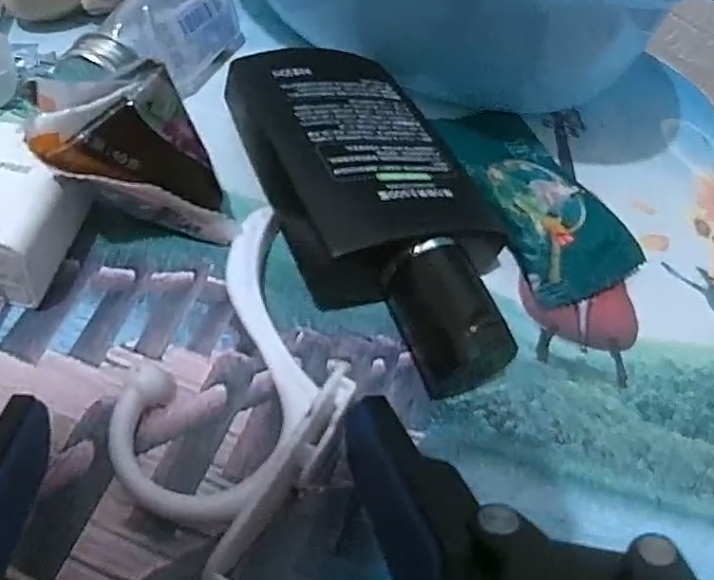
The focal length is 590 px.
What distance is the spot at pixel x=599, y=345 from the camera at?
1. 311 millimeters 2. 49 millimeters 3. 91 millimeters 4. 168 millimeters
4. 168 millimeters
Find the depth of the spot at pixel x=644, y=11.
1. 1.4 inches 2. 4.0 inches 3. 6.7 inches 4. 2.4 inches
3. 6.7 inches
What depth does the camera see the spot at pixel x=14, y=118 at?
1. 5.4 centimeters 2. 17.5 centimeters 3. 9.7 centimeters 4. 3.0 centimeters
2. 17.5 centimeters
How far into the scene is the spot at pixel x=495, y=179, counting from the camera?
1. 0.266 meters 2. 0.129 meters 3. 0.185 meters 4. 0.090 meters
3. 0.185 meters
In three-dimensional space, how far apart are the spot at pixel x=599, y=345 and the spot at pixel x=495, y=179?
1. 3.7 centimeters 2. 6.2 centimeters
2. 6.2 centimeters
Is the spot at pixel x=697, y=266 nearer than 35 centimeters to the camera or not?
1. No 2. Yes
2. Yes
